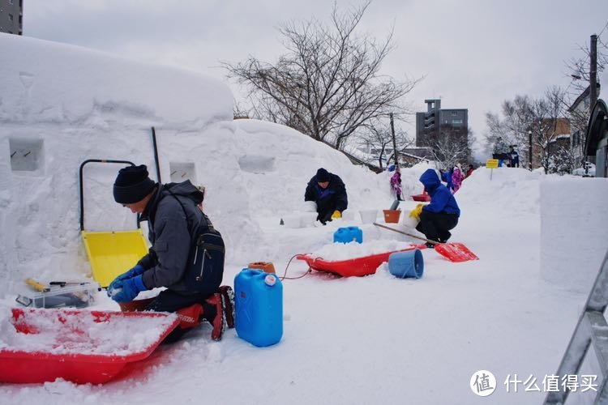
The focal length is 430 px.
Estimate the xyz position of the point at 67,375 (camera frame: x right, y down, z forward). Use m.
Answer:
(-1.20, 0.88, 2.18)

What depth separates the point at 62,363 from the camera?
212cm

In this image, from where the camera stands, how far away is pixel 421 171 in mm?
20172

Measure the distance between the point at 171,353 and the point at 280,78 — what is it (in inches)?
609

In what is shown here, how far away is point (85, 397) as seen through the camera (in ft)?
6.77

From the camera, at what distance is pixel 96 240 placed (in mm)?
4422

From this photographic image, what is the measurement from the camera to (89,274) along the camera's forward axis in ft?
14.0

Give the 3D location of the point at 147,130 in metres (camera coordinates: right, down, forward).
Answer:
(-1.84, -0.84, 5.03)

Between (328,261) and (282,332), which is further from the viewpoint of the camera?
(328,261)

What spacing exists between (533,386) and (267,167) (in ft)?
29.3

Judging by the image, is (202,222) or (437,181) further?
(437,181)

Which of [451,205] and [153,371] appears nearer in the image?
[153,371]

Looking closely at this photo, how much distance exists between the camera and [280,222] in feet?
21.8

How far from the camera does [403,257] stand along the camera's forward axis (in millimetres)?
4332

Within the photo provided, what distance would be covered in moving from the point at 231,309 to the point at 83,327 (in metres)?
0.92

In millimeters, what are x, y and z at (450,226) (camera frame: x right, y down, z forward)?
(2156, 352, 6297)

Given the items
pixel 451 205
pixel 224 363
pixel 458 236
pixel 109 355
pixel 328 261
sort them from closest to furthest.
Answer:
1. pixel 109 355
2. pixel 224 363
3. pixel 328 261
4. pixel 451 205
5. pixel 458 236

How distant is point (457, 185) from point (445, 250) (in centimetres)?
1516

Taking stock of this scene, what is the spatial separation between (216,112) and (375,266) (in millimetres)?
2835

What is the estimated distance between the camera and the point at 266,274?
8.80 ft

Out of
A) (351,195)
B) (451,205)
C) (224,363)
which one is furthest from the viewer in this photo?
(351,195)

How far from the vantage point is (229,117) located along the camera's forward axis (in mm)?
5719

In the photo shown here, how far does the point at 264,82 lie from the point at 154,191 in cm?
1496
